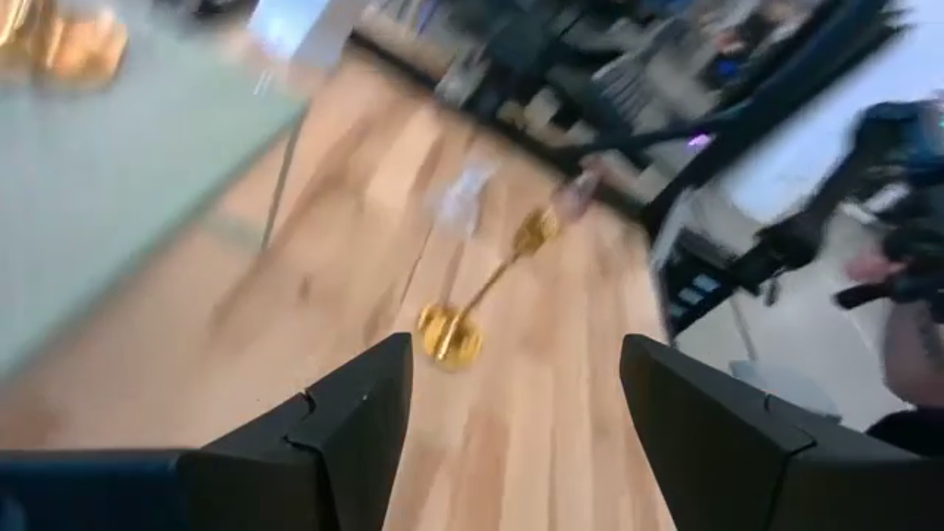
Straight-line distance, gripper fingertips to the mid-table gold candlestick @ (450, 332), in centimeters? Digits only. 31.9
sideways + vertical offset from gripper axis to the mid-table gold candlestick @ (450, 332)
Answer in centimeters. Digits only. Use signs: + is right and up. [-3.4, -14.2]
